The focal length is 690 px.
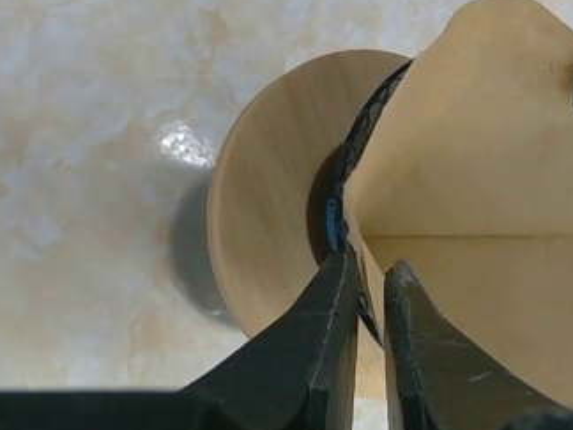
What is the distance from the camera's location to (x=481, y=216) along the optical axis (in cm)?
19.8

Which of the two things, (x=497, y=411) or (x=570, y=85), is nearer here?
(x=497, y=411)

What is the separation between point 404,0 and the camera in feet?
1.378

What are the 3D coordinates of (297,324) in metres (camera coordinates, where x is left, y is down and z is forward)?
(-0.002, 0.016, 0.104)

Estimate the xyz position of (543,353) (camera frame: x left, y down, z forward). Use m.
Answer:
(-0.068, 0.037, 0.178)

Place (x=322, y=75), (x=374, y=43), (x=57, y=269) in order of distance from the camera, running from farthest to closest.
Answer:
(x=374, y=43)
(x=57, y=269)
(x=322, y=75)

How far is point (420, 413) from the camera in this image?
70 mm

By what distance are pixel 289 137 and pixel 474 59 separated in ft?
0.234

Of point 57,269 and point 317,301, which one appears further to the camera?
point 57,269

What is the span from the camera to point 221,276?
0.216 metres

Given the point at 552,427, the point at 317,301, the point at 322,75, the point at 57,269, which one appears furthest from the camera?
the point at 57,269

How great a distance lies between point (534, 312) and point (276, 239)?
0.082 metres

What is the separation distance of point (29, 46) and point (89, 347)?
14.3 centimetres

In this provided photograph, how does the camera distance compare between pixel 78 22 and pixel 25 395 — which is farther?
pixel 78 22

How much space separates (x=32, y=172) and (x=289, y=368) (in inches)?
10.69

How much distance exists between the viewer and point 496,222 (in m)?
0.199

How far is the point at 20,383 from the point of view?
32.2 cm

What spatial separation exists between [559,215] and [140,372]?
22.2 centimetres

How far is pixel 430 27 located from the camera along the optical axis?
42.7 centimetres

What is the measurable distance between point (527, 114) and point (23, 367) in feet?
0.812

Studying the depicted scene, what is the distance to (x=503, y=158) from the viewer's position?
0.636 ft

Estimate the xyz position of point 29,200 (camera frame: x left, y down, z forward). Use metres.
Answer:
(0.116, -0.007, 0.329)

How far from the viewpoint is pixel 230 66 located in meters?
0.372
